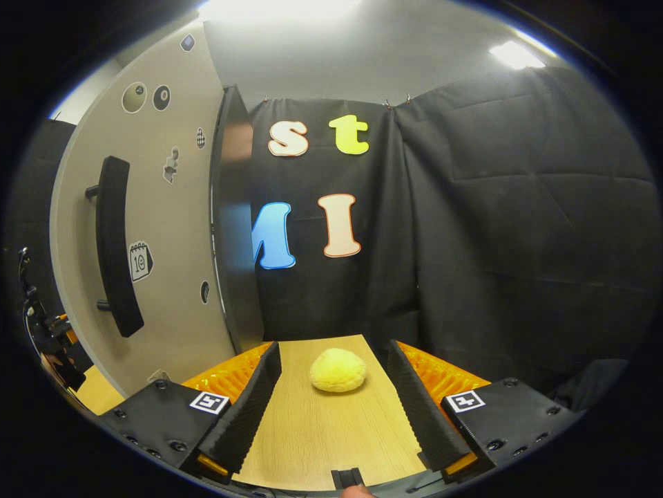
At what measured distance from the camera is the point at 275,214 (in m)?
0.874

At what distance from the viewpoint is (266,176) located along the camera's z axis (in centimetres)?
86.7

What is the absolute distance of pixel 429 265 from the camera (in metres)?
0.820

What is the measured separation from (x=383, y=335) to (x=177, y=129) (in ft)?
3.634

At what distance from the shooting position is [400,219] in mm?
927

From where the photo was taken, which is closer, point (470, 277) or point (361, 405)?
point (361, 405)

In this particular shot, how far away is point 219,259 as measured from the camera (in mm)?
371

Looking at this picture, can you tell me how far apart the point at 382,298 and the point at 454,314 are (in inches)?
13.21

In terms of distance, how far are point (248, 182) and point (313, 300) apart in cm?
59.4

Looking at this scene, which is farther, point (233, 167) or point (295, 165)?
point (295, 165)

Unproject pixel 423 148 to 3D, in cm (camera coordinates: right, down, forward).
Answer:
(39.7, -49.6, 80.4)

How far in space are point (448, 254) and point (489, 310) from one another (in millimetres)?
287

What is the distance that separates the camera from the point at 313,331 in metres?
0.925

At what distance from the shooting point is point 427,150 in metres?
0.784

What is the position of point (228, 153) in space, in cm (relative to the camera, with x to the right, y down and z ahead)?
(-22.9, -24.2, 40.8)

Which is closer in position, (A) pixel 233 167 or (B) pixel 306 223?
(A) pixel 233 167

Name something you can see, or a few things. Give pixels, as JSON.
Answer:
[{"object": "wooden table", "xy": [318, 436]}]

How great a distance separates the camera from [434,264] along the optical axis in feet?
2.629
